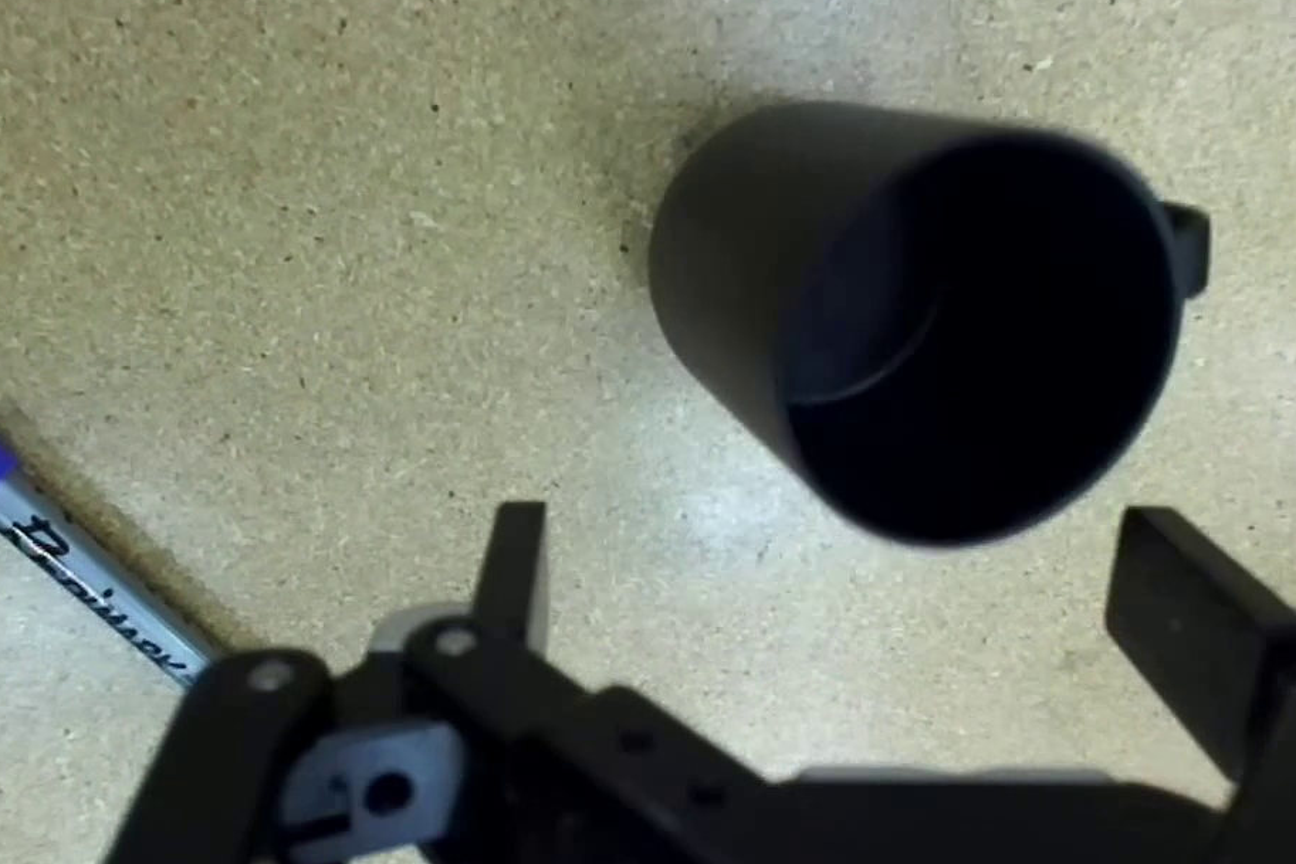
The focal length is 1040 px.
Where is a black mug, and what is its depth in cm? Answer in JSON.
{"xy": [929, 274], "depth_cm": 28.5}
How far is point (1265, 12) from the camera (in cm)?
28.3
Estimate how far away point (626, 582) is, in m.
0.323
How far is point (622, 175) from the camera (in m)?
0.272
